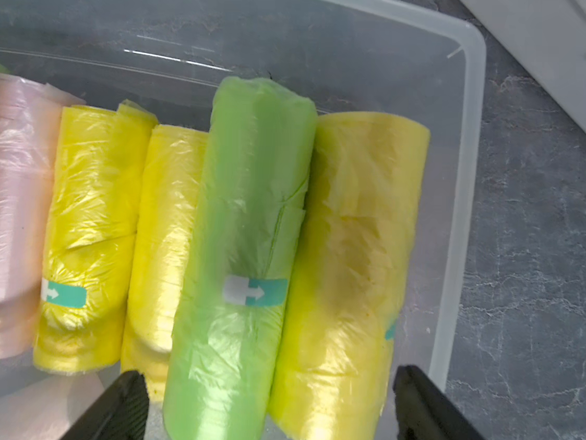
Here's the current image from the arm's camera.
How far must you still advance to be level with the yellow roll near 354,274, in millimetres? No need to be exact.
Roughly 53 millimeters.
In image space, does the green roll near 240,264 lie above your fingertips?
Yes.
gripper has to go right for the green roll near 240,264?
no
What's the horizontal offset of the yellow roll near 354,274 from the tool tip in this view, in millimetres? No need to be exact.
Looks like 35 millimeters to the right.
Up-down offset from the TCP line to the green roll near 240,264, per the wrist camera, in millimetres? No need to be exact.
Nudge it 4 millimeters up.
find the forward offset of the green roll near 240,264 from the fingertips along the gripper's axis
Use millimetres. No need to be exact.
The green roll near 240,264 is 50 millimeters ahead.
